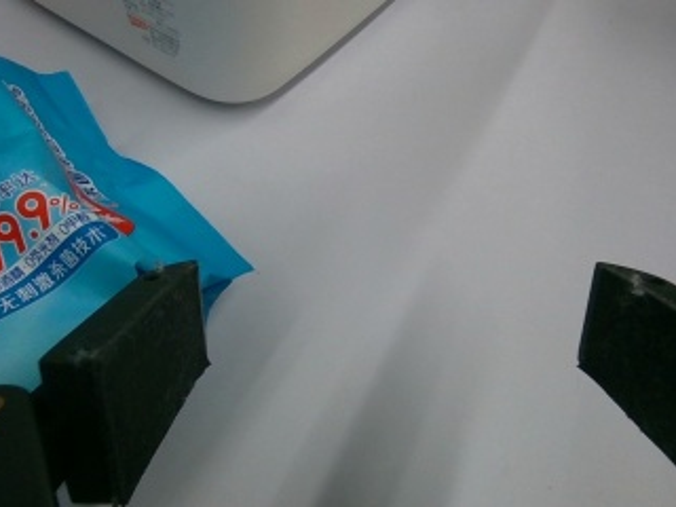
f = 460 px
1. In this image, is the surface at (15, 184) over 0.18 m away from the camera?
No.
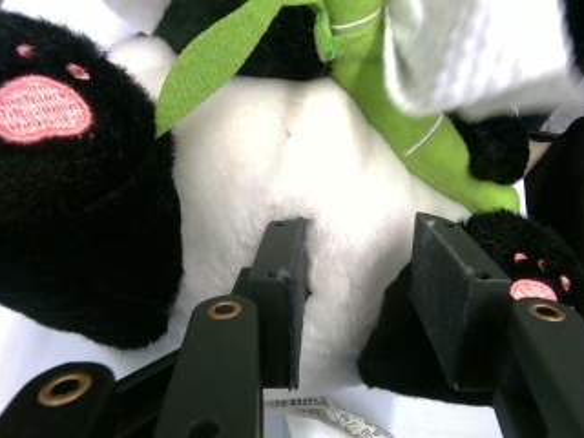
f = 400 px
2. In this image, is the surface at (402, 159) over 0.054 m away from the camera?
Yes.
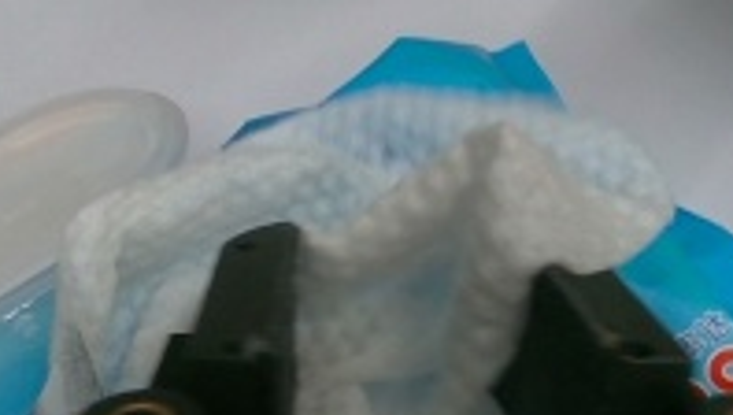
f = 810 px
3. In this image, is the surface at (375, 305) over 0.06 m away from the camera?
Yes.
